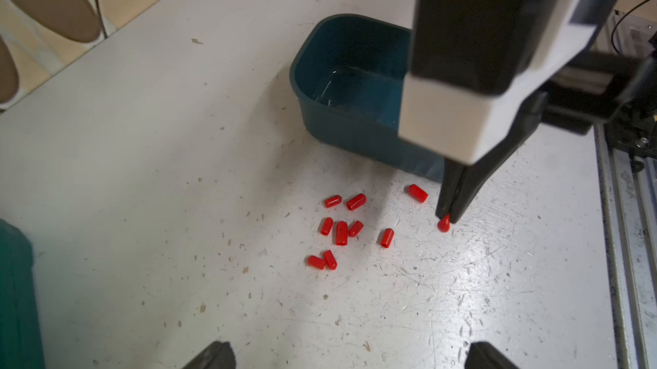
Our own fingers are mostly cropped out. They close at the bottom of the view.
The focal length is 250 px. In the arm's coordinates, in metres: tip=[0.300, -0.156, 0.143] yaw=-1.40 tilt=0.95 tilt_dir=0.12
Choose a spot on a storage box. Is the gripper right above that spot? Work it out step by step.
Storage box: at (355, 142)
Where the gripper would land: (340, 350)
Error right in the image ≈ 0.012 m
Error up in the image ≈ 0.195 m
Image right, in the arm's axes = (cos(yaw), sin(yaw)) = (cos(-1.40), sin(-1.40)) = (0.170, -0.985)
Image up, in the arm's axes = (-sin(yaw), cos(yaw)) = (0.985, 0.170)
Move = error right × image right + error up × image up = 0.012 × (0.170, -0.985) + 0.195 × (0.985, 0.170) = (0.194, 0.021) m
Target = tip + move = (0.300, -0.156) + (0.194, 0.021) = (0.494, -0.135) m
Distance to move = √(0.194² + 0.021²) = 0.195 m
Lined up (within 0.02 m)? 0.195 ≥ 0.02, so no
